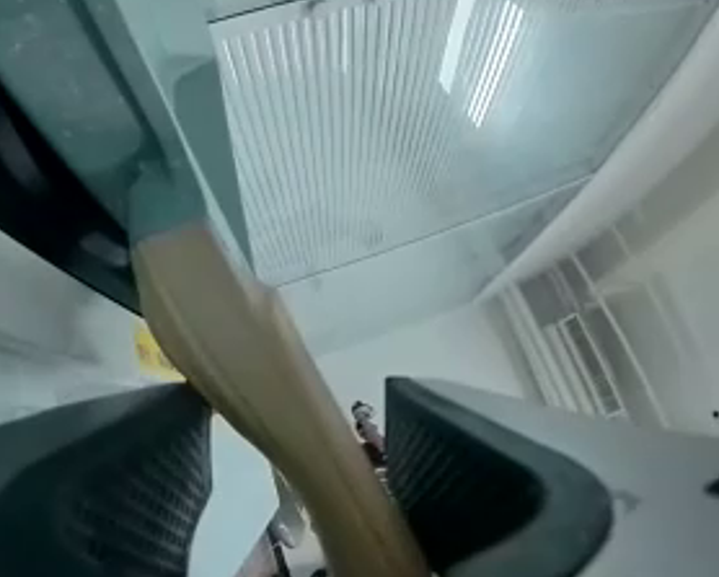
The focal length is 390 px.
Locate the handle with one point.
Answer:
(257,358)

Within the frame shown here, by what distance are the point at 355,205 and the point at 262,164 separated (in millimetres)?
383

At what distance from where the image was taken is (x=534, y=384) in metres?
3.681

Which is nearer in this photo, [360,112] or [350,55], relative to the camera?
[350,55]

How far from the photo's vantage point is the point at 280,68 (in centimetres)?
55.0

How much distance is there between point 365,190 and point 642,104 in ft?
3.847

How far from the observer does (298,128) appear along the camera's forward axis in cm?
70.5

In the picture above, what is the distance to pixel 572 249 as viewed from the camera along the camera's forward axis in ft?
10.915

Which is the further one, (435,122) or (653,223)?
(653,223)

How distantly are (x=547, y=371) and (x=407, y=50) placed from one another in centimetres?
341.0

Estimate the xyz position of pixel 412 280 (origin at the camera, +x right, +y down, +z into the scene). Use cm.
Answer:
(28.9, -3.9, 217.1)

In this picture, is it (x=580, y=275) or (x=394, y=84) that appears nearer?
(x=394, y=84)

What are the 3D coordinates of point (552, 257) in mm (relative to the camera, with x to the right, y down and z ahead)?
(1627, -209, 3220)

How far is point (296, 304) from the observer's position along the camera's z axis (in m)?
1.772

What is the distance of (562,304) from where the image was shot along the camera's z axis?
3672mm

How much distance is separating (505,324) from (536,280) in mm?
512

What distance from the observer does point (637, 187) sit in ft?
7.643

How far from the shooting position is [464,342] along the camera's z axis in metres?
3.731
